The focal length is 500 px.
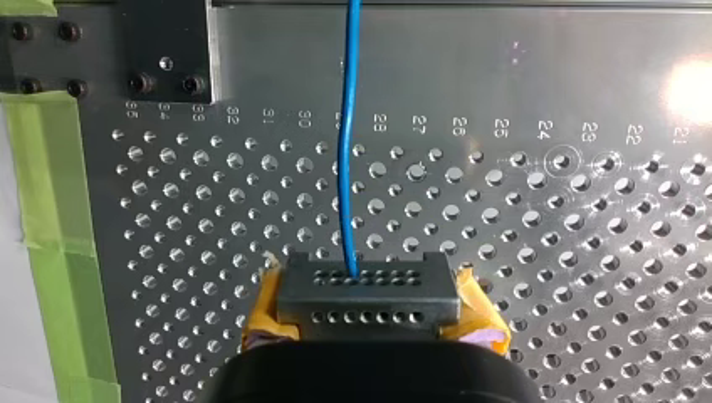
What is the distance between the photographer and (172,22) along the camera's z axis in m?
0.259

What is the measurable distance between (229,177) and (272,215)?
32 mm

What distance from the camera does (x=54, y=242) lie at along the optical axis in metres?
0.320

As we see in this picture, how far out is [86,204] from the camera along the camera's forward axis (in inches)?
12.08

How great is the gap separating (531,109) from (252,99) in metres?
0.141

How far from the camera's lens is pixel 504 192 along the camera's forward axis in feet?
0.841

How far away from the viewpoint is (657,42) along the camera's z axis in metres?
0.224

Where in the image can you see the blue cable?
(346, 168)

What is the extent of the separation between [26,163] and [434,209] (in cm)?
24.6

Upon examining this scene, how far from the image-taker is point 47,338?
0.346 metres

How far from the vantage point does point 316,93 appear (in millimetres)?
260

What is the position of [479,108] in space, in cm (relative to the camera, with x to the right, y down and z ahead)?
(5.9, -5.2, 24.7)

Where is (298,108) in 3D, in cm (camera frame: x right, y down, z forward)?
(-3.1, -5.6, 26.4)

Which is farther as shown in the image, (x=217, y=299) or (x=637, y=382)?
(x=217, y=299)

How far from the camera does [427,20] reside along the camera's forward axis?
0.785ft

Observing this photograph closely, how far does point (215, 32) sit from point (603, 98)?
19.2 centimetres

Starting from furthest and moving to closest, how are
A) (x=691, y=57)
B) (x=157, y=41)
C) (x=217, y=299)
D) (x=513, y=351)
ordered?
(x=217, y=299) > (x=513, y=351) > (x=157, y=41) > (x=691, y=57)

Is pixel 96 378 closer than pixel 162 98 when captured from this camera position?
No
